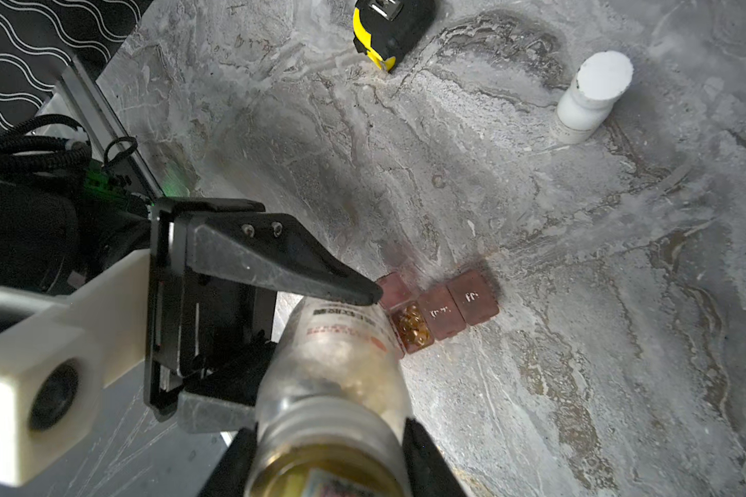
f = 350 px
### Which way does the small white bottle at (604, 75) need to move, left or right, to be horizontally centred in the photo?
Left

### Which direction, right or left, gets the small white bottle over to the yellow-black tape measure?
Left

### Please say whether the small white bottle is narrow enough for gripper fingers that open to 7 cm. Write 1 for yes and 0 for no.
1

